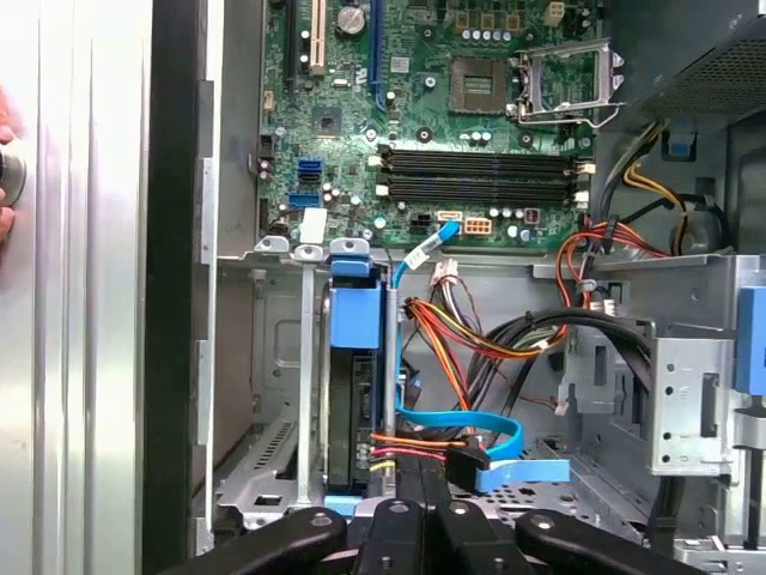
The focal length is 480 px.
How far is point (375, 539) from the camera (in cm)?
9.8
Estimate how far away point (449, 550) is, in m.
0.10
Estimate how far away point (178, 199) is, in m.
0.19
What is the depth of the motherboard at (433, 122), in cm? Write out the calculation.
Physical size ≈ 24.2 cm
Edges: (261, 119), (587, 125)
Apparent size = √((587 - 261)² + (125 - 119)²) = 326 px
Distance = focal length × physical size / apparent size = 480 × 24.2 / 326 = 35.6 cm
